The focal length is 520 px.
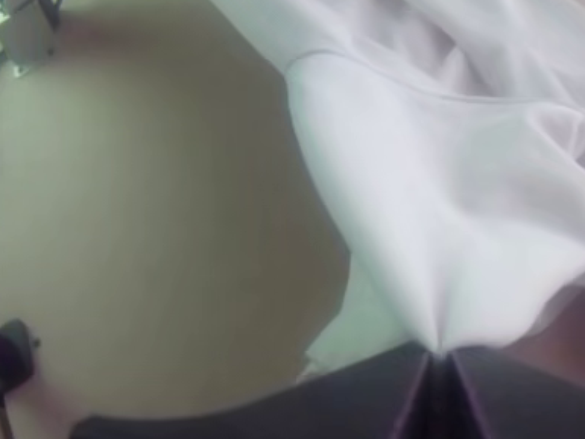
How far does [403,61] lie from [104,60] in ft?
0.943

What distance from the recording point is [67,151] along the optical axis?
16.47 inches

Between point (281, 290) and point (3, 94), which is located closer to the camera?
point (281, 290)

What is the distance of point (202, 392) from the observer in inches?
11.80

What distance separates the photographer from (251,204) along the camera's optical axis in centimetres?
35.5

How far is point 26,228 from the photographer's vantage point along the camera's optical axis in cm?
38.9

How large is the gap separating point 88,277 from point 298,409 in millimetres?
329

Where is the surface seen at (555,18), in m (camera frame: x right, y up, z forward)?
(0.220, 0.179, 0.389)

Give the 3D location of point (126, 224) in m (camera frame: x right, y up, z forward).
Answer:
(-0.122, -0.003, 0.369)

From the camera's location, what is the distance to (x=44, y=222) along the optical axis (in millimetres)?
387

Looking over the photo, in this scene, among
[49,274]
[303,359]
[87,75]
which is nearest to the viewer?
[303,359]

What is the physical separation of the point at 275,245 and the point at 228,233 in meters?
0.035

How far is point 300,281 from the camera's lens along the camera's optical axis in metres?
0.321

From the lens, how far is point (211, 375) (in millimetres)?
304

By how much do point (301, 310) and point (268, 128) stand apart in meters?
0.143

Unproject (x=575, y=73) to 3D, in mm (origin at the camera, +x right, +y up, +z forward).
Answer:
(207, 112, 339)

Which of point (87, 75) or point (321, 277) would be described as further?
point (87, 75)

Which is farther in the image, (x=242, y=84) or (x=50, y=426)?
(x=242, y=84)

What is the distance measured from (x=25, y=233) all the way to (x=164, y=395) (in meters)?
0.188

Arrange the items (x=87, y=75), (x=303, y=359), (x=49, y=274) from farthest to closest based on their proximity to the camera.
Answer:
1. (x=87, y=75)
2. (x=49, y=274)
3. (x=303, y=359)

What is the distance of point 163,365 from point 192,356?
2.1 centimetres

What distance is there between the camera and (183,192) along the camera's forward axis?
37.2 cm

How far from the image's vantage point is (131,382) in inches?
12.28
